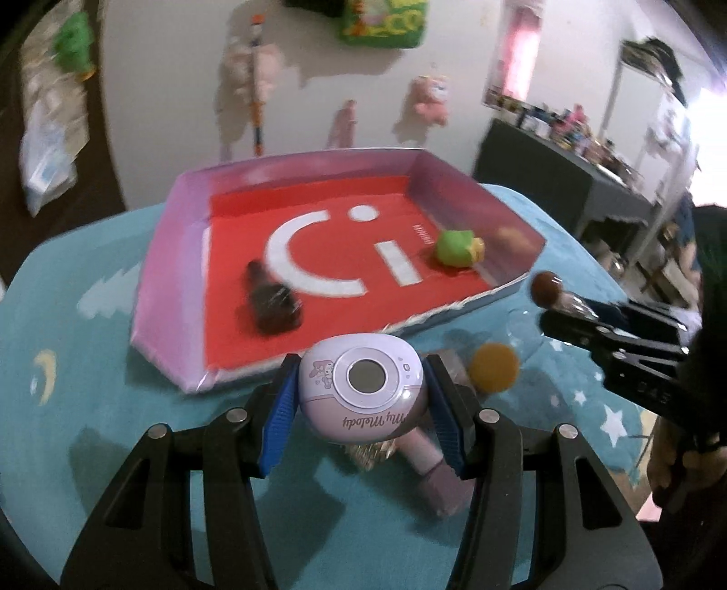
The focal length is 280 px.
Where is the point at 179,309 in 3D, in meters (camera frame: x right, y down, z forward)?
(-0.132, 0.014, 0.174)

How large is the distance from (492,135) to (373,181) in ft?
4.184

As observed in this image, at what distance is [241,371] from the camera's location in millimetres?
135

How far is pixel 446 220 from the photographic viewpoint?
1.109 ft

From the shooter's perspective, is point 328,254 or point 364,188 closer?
point 328,254

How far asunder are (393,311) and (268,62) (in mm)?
1017

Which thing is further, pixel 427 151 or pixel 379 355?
pixel 427 151

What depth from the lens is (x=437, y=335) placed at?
8.47 inches

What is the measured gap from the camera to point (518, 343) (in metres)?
0.216

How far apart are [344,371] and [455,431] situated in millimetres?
46

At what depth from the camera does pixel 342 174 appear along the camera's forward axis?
325 mm

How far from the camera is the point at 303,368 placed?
104mm

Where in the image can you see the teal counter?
[91,409]

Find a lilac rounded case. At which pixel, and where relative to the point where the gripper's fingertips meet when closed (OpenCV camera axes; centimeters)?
(361, 393), offset (0.1, 0.2, -3.5)

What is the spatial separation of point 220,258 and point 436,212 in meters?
0.265

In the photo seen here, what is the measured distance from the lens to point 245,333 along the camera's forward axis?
194 millimetres

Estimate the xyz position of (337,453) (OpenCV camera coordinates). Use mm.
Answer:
(-14, 97, 146)

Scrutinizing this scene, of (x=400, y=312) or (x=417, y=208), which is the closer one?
(x=400, y=312)

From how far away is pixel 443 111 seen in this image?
101.8 centimetres
